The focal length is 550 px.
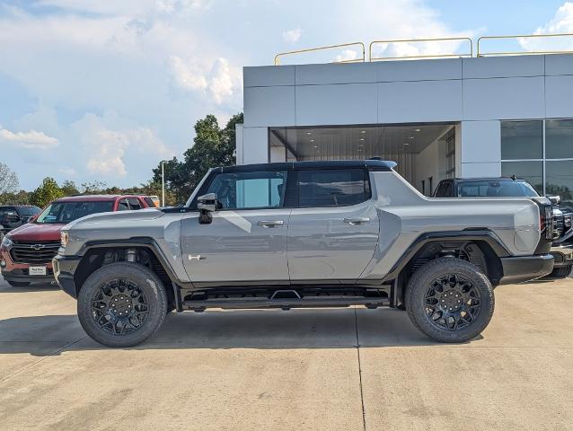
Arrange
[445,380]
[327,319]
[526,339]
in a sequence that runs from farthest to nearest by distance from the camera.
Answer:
1. [327,319]
2. [526,339]
3. [445,380]

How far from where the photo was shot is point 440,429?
360 cm

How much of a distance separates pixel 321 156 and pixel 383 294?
66.3ft

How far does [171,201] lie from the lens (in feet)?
169

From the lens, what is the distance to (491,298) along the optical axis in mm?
5484

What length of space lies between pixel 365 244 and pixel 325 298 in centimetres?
70

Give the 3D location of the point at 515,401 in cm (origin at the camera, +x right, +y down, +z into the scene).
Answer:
(169, 137, 404)

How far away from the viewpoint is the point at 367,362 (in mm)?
5035

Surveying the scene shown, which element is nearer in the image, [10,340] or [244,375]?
[244,375]

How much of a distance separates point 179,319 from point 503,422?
4571mm

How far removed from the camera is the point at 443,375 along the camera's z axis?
15.2 ft

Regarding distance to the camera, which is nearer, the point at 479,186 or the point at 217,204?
the point at 217,204

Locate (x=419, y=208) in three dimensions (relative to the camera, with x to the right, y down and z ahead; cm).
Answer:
(137, -7, 562)

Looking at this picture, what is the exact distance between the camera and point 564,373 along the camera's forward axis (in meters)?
4.63

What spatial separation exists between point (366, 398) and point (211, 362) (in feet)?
5.43

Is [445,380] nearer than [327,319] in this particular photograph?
Yes

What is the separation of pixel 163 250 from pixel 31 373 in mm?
1659

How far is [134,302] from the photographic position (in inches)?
227

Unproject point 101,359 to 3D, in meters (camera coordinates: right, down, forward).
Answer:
(-1.81, 1.42, 5.38)

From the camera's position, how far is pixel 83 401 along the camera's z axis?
167 inches

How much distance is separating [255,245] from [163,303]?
45.3 inches

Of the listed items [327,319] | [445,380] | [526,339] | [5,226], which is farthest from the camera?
[5,226]

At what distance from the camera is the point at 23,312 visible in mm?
7863
